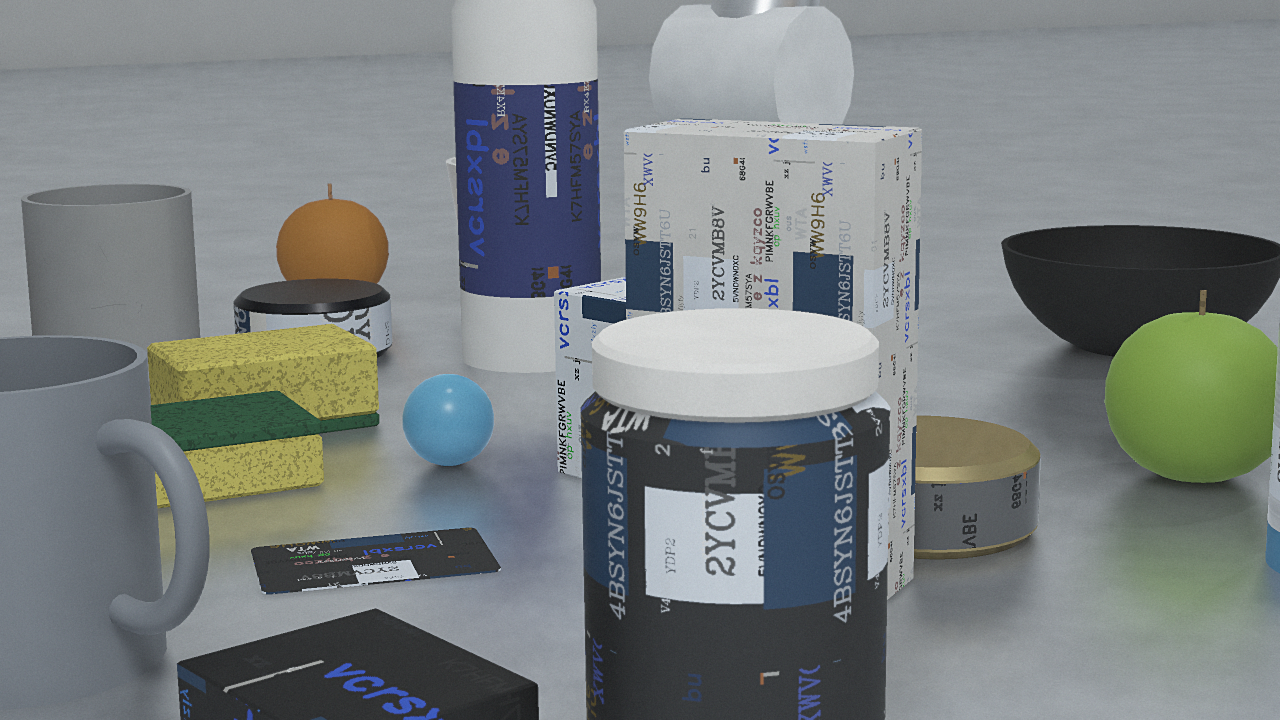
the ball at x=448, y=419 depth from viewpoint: 33 in
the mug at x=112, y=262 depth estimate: 39 in
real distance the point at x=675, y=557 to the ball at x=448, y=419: 14 in
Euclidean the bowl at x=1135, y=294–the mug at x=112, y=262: 20 in
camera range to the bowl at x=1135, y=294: 39 in
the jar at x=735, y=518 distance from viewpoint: 19 in
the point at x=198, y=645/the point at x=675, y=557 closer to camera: the point at x=675, y=557
